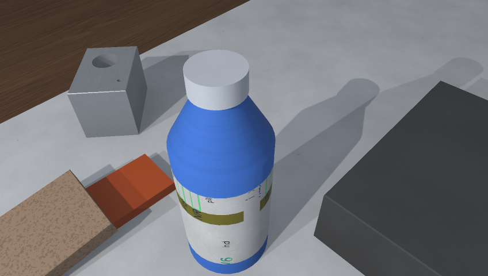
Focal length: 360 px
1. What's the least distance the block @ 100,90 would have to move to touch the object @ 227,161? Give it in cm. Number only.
11.1
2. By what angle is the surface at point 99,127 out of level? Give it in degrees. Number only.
90
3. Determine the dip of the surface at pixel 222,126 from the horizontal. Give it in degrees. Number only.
61
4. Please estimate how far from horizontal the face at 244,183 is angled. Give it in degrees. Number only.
90
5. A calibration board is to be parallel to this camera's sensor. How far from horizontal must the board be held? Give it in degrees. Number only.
45
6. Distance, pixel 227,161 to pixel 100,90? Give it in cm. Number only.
18.6
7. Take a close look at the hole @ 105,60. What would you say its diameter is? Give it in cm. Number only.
2.5
